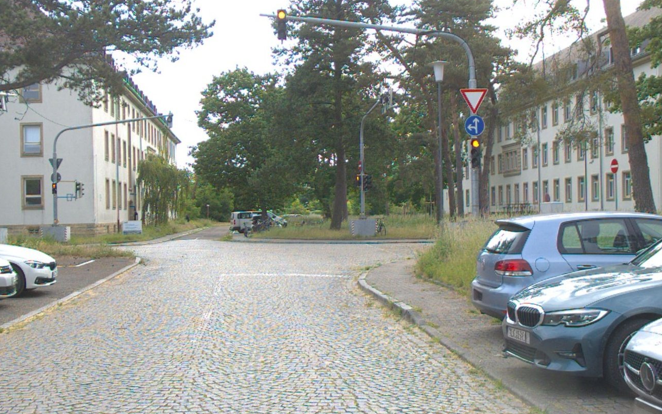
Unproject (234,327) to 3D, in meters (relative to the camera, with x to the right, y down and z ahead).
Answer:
(-1.35, 1.60, 11.50)

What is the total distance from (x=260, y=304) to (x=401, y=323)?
3.21m

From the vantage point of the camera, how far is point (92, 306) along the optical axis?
1506 centimetres

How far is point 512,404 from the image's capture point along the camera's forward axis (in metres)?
7.11

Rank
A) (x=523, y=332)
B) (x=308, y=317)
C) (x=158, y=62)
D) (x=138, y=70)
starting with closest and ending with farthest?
(x=523, y=332)
(x=308, y=317)
(x=138, y=70)
(x=158, y=62)

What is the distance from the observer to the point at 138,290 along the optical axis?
17.9m

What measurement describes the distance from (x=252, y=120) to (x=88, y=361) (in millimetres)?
55889

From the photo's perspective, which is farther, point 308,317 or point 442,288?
point 442,288

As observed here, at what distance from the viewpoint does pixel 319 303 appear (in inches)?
575

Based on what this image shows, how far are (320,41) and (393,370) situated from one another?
4534 centimetres

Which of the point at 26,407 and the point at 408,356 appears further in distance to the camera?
the point at 408,356

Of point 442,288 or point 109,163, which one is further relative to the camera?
point 109,163

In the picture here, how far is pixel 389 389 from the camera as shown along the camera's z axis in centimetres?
745

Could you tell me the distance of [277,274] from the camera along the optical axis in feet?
69.7

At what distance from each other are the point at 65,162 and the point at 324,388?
52414 mm

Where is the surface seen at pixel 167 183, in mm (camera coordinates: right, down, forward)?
(-15196, -2088, 76196)

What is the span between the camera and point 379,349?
9634 millimetres

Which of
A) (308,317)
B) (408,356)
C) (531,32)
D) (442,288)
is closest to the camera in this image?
(408,356)

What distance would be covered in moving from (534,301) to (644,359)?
94.2 inches

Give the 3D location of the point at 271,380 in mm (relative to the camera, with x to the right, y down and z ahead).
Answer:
(-563, 1561, 7773)

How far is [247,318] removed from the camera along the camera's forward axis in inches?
493

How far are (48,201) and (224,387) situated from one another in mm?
52112

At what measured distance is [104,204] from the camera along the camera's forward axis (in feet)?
196
